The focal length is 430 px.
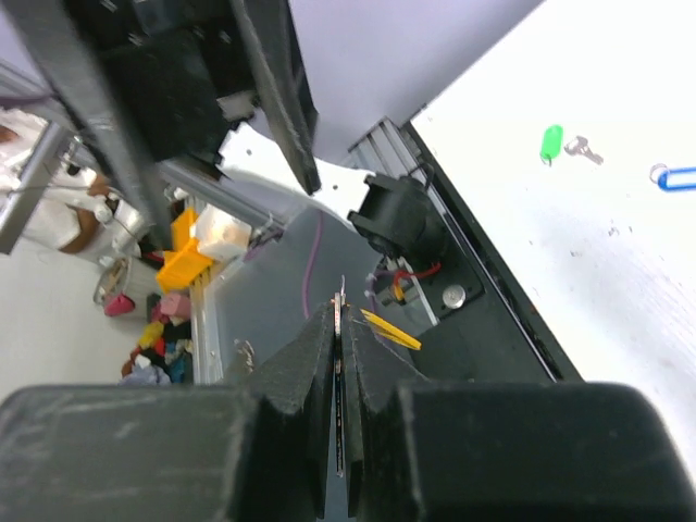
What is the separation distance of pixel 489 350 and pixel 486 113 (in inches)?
13.49

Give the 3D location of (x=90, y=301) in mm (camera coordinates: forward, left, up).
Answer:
(2476, 1487, -246)

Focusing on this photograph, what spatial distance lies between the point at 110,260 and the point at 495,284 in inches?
108.58

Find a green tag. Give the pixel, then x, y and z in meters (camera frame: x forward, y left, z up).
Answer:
[554, 141], at (0.525, -0.257, 0.145)

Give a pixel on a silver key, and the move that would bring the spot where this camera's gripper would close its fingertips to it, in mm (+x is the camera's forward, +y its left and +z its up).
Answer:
(583,152), offset (346, -280, 143)

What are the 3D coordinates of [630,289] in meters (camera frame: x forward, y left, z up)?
(0.412, -0.277, -0.029)

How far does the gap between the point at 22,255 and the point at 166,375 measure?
41.34 inches

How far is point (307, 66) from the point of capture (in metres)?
0.651

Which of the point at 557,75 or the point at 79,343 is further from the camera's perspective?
the point at 79,343

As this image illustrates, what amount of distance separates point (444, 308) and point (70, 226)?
1183mm

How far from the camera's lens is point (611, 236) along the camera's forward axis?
1.448 ft

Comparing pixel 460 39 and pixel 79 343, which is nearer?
pixel 460 39

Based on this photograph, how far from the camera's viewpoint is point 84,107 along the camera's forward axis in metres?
0.141

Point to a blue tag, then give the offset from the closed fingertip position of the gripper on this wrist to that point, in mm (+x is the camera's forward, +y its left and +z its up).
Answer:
[678,176], offset (271, -333, 101)

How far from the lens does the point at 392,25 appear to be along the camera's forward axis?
63.7 centimetres

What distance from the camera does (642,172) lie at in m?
0.444

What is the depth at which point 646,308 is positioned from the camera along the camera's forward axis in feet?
1.305

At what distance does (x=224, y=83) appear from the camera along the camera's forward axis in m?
0.194

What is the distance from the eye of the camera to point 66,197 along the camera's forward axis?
121.0 centimetres

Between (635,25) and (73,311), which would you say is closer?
(635,25)
